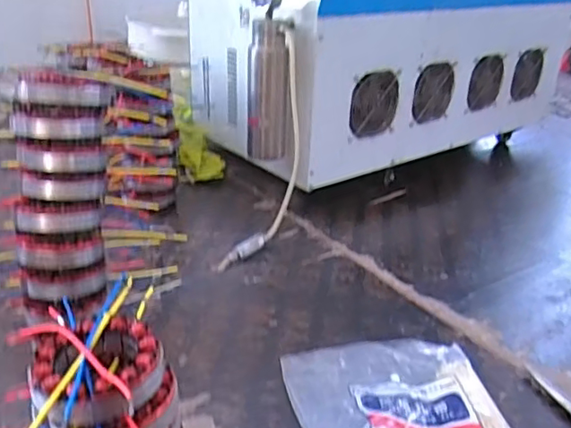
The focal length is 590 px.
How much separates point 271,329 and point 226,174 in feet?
1.476

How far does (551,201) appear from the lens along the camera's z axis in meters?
1.113

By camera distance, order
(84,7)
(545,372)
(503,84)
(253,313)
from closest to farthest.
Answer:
(545,372)
(253,313)
(503,84)
(84,7)

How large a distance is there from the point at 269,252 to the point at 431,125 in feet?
1.437

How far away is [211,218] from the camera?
3.146 ft

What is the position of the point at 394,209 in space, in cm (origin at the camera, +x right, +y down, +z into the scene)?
(19.4, -0.9, 103.8)

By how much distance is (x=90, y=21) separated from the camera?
149.7 cm

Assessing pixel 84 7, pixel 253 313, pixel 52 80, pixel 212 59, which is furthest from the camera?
pixel 84 7

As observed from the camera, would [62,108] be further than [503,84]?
No

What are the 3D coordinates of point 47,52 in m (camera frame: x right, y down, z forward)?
(-0.413, -0.281, 1.033)

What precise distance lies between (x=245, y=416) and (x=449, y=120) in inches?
29.66

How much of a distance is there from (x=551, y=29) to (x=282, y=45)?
27.97 inches

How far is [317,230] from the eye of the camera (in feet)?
3.020

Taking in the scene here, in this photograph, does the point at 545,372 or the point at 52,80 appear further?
the point at 545,372

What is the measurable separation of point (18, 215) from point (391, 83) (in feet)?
2.081

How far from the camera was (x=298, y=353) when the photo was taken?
663 millimetres

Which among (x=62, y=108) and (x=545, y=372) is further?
(x=545, y=372)

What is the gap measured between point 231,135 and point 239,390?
0.586 m

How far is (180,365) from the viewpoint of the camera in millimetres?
642

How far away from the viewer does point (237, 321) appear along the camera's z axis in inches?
28.07

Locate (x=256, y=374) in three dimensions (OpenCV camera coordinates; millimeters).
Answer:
(-30, 171, 633)

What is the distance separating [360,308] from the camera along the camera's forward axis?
2.453 ft

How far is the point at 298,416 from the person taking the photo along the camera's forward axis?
560 millimetres
